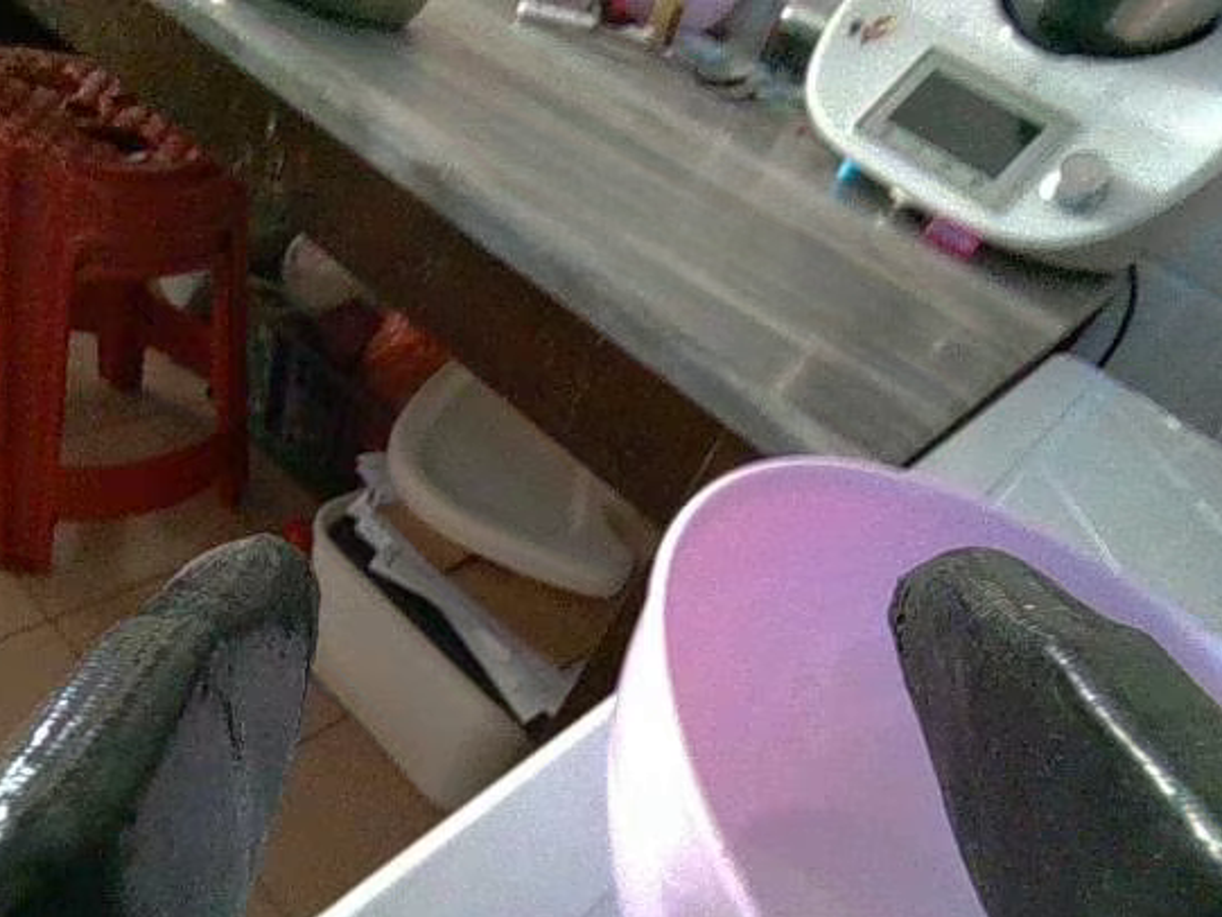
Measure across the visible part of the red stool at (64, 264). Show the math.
True size ≈ 49.8 cm
Edge pixels: (62, 518), (66, 55)
Size in pixels = √((66 − 62)² + (518 − 55)²) = 463 px
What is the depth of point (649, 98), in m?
0.68
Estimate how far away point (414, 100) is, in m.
0.47
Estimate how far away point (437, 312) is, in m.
0.49
